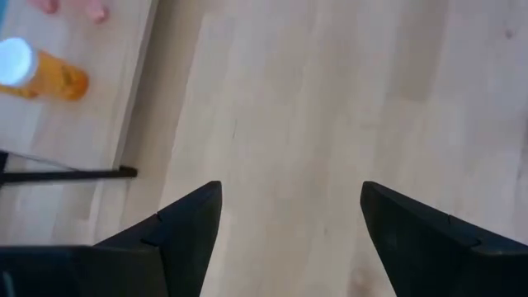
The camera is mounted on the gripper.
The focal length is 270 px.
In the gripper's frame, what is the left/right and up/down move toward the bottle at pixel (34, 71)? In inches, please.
left by 8.8 in, then up by 1.6 in
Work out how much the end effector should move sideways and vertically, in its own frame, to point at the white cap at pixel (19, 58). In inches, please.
left by 9.3 in, then up by 2.1 in
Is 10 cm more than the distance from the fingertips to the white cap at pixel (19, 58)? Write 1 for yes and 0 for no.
0
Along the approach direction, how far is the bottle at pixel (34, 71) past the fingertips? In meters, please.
0.155 m
